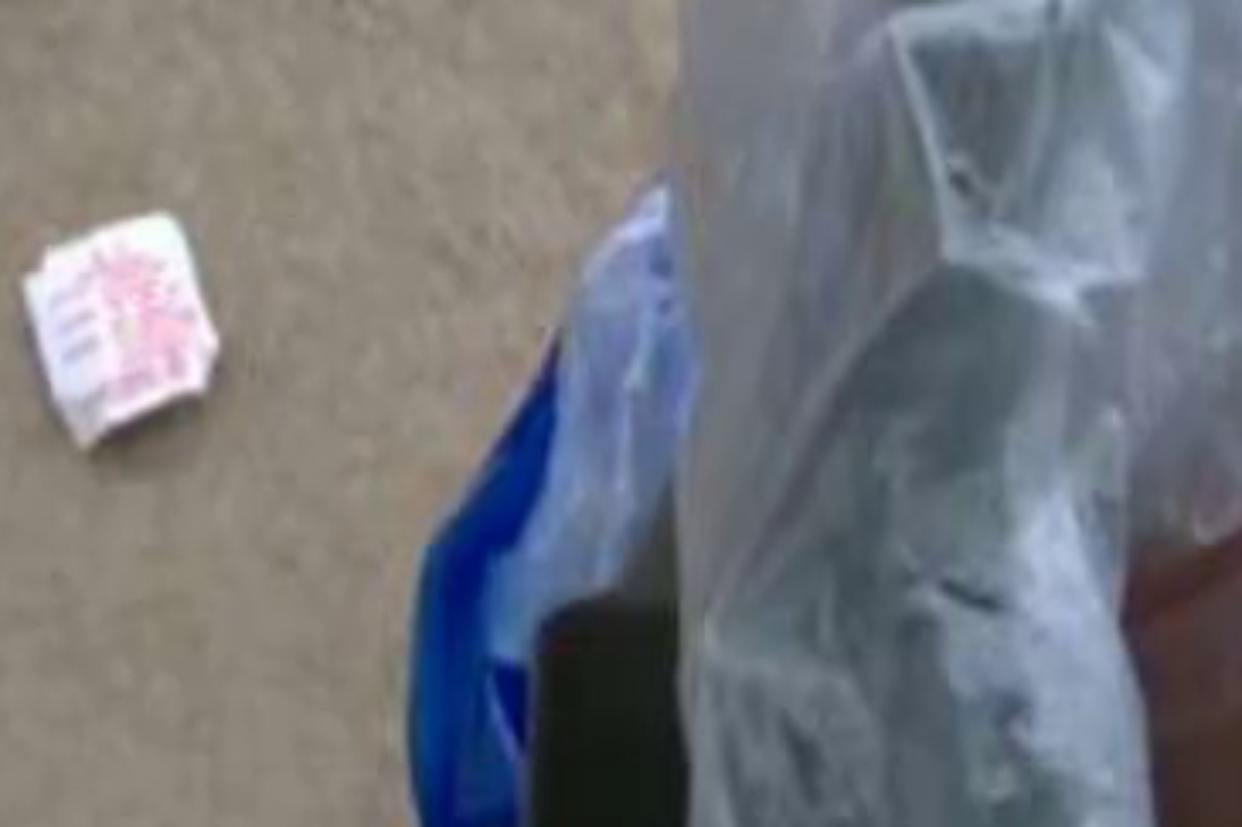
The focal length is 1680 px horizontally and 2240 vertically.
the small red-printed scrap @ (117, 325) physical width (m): 0.048
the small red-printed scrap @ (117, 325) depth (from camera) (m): 0.465
